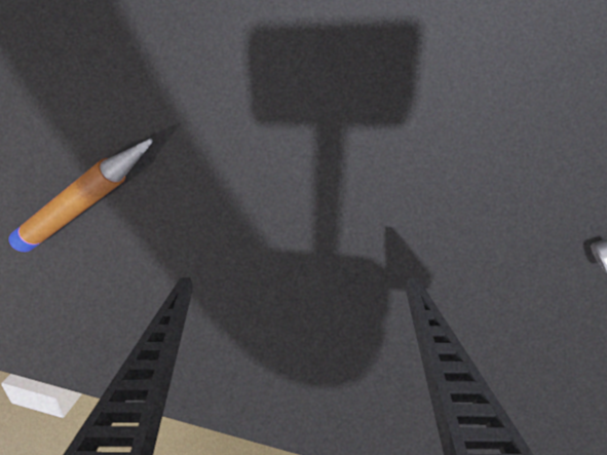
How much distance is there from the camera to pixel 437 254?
200mm

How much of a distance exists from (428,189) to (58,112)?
20.1 cm

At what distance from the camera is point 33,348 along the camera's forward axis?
0.333 metres

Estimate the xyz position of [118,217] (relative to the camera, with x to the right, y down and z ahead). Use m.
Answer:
(-0.116, -0.006, 0.231)

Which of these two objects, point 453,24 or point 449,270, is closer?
point 453,24

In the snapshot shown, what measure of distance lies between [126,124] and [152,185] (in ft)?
0.117

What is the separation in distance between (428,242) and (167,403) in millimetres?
281

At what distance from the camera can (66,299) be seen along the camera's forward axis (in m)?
0.285

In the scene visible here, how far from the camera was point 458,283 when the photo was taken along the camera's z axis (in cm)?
20.7

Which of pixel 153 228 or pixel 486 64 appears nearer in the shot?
pixel 486 64

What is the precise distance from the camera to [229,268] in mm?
235

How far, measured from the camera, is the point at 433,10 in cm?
14.4

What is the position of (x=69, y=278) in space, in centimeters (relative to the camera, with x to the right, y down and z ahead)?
(-17.4, 3.8, 27.2)

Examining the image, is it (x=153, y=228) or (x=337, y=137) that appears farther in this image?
(x=153, y=228)

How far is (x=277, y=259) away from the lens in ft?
0.732

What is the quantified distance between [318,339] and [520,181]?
0.155 m

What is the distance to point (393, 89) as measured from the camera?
0.530 feet
